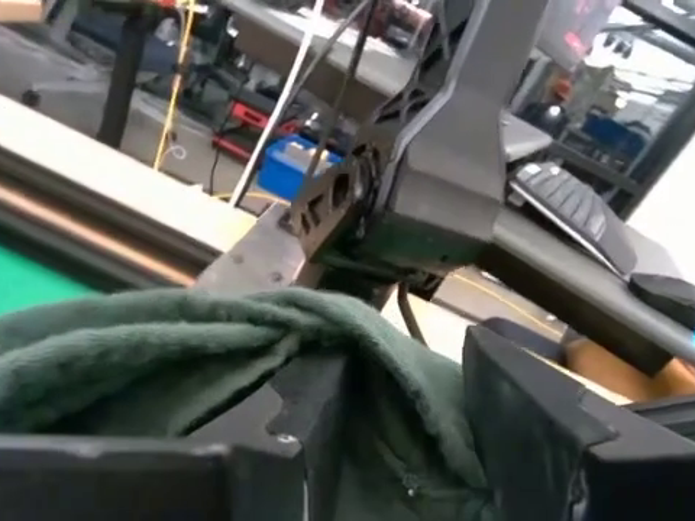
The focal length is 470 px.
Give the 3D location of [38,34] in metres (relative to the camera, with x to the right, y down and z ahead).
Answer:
(-1.527, -1.120, 2.321)

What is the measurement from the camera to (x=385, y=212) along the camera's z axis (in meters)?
0.214

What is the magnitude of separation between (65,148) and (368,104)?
343 millimetres

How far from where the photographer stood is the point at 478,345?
0.304ft

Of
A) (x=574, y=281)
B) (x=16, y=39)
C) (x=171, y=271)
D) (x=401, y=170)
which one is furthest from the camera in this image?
(x=16, y=39)

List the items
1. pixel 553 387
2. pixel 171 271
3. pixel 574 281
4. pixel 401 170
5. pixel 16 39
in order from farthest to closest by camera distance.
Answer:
pixel 16 39
pixel 574 281
pixel 171 271
pixel 401 170
pixel 553 387

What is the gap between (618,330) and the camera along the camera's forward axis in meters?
0.495

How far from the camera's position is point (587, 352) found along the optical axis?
530mm

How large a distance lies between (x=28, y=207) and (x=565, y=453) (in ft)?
1.136

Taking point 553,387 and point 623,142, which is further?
point 623,142

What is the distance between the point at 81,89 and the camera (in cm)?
227.4

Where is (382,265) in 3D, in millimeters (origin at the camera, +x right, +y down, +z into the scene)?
(19, 3, 249)

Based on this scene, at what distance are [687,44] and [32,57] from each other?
3.600 m

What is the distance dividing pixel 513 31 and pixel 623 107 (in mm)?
3336

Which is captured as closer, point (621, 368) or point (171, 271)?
point (171, 271)

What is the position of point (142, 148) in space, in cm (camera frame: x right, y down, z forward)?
(-90.8, -49.7, 208.6)

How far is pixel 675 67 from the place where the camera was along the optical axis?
109.23 inches

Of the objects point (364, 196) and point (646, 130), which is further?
point (646, 130)

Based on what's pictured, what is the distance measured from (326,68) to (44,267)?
1.388 ft

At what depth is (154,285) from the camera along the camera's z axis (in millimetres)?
282

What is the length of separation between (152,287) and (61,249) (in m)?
0.057

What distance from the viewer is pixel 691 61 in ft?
8.915

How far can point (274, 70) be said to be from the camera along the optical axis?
63.5 cm
